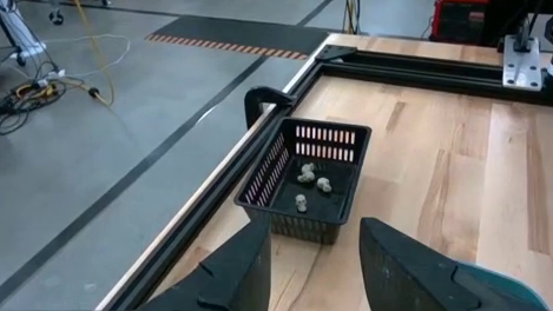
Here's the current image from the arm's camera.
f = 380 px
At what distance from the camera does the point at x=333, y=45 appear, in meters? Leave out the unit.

0.717

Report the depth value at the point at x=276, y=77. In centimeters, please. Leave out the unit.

243.5

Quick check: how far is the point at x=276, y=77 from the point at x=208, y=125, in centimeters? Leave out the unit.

60.8

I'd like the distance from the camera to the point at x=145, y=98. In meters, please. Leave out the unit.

2.395

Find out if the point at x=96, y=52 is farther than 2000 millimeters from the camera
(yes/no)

yes

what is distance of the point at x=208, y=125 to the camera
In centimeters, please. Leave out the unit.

208.6

